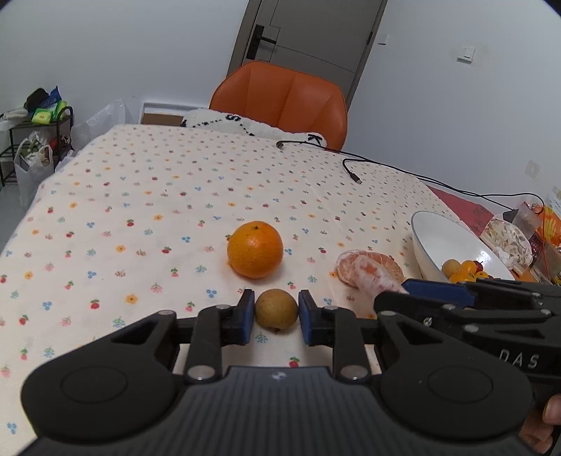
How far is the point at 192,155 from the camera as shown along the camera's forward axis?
0.342 metres

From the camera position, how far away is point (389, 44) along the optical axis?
1.241 metres

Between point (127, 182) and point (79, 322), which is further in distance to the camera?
point (127, 182)

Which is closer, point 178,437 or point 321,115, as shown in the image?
point 178,437

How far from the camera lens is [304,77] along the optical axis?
84.3cm

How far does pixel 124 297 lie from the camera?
0.472 ft

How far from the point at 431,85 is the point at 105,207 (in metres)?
1.447

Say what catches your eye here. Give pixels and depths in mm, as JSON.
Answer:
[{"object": "small brown fruit", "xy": [276, 309], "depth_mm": 152}]

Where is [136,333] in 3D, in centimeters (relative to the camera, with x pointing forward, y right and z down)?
(8.1, -5.2, 3.6)

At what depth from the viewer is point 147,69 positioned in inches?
47.47

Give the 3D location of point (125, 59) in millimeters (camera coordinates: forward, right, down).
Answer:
(1109, -929, -1060)

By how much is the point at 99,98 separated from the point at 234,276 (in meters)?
1.739

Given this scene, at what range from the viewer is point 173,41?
44.97 inches

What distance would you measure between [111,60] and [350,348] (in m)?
1.812

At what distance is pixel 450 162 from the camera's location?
3.141 feet

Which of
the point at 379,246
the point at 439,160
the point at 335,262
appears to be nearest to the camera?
the point at 335,262

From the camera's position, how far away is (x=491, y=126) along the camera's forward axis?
735mm

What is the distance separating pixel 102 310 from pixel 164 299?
44mm
